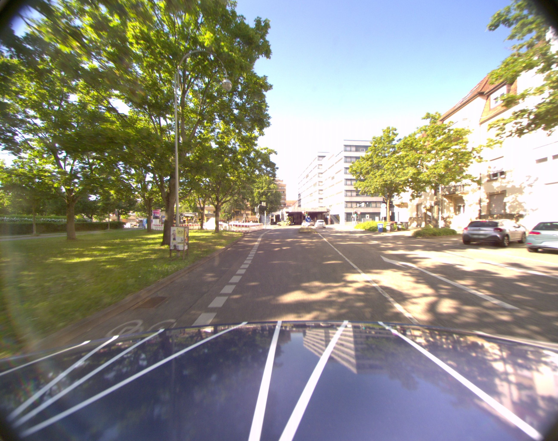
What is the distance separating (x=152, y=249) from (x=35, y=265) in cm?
382

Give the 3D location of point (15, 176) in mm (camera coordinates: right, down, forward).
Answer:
(-18002, -3114, 13315)

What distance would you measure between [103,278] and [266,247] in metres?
7.78

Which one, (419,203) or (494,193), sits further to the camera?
(419,203)

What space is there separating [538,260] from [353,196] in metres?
60.4

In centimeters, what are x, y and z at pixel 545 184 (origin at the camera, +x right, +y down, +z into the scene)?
(2024, -290, 1492)

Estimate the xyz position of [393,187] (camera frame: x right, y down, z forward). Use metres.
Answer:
(14.51, -4.48, 24.98)

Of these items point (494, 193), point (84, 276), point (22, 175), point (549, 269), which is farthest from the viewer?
point (494, 193)

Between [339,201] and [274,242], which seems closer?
[274,242]

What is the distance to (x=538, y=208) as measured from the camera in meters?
15.3

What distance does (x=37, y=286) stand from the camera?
493cm

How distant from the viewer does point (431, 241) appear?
14.2 metres

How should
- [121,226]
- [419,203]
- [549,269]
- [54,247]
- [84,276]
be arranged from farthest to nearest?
1. [121,226]
2. [419,203]
3. [54,247]
4. [549,269]
5. [84,276]

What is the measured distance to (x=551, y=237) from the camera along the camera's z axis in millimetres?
7893

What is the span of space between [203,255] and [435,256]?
10.6 metres

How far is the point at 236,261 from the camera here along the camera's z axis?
8049 mm

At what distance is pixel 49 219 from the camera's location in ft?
97.6

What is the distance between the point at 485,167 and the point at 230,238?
1025 inches

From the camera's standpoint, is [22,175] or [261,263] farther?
[22,175]

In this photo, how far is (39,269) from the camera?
6.72 m

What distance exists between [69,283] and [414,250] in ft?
44.5

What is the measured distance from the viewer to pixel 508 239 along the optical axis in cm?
1046

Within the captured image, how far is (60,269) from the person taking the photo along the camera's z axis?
6.72 meters
